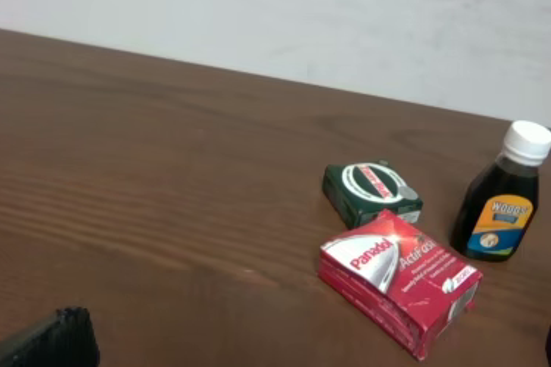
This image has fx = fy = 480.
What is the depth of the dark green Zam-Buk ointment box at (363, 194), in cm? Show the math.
True size ~ 7.3 cm
Edges: (326, 198), (414, 189)
Apparent size = sqrt((414 - 326)**2 + (198 - 189)**2) = 88 px
Distance from the camera = focal length * true size / apparent size = 480 * 7.3 / 88 = 39.8 cm
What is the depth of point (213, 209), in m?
0.38
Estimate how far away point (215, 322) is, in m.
0.29
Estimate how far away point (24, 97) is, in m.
0.49
